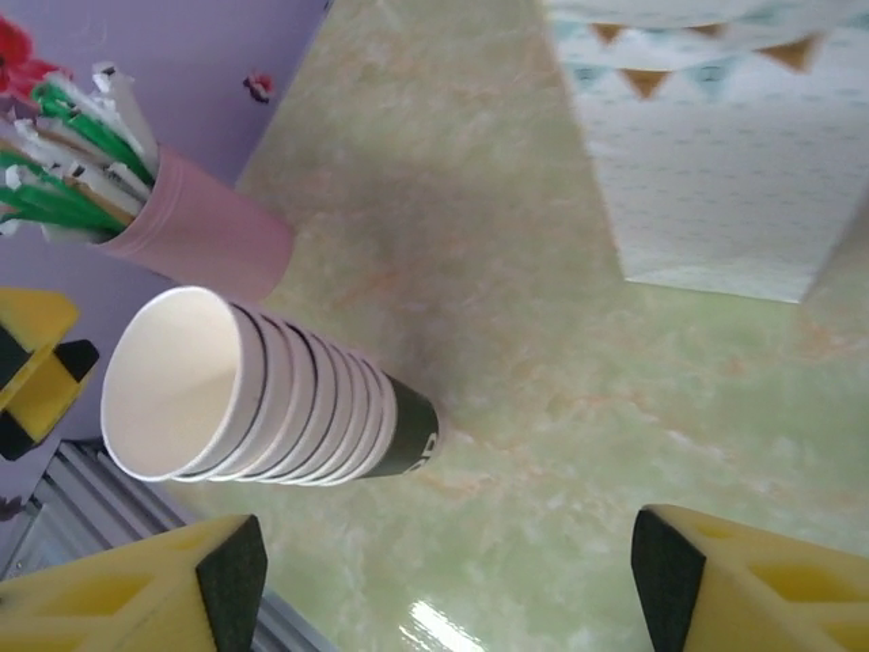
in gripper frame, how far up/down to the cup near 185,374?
Down by 2.7 in

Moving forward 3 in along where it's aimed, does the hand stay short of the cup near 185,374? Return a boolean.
True

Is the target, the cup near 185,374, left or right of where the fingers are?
Left

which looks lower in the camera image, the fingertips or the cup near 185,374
The fingertips

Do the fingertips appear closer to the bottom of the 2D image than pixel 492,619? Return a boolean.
False

